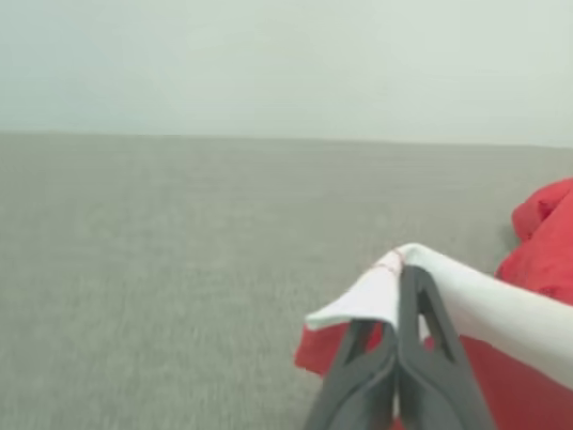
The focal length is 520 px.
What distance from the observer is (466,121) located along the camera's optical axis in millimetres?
651

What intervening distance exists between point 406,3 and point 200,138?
0.305 meters

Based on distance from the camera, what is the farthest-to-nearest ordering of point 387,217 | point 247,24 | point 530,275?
point 247,24
point 387,217
point 530,275

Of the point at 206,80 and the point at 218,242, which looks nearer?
the point at 218,242

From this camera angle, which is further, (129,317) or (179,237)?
(179,237)

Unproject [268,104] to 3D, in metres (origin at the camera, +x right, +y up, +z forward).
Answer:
(-0.016, 0.123, 0.606)

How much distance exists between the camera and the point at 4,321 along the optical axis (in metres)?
0.238

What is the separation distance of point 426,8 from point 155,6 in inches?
11.09

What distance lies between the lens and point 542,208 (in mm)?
277

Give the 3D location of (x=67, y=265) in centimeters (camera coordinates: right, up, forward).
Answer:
(-10.3, -2.5, 27.1)

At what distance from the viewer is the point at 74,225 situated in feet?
0.992

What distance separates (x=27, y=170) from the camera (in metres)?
0.359

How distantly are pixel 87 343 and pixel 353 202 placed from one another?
7.12 inches

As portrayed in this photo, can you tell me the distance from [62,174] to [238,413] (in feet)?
0.718

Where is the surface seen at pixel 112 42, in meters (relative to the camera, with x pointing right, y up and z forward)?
(-0.163, 0.165, 0.556)

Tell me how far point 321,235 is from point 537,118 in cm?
50.4

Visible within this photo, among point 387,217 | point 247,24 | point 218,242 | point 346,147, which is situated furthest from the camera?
point 247,24

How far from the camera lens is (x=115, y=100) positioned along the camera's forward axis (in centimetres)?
58.2

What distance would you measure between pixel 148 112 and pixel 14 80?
12.0cm

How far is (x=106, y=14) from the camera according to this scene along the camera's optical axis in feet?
1.788

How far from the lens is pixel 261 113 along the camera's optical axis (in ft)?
2.001

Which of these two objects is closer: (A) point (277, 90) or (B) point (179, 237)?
(B) point (179, 237)

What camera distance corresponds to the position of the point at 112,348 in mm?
226
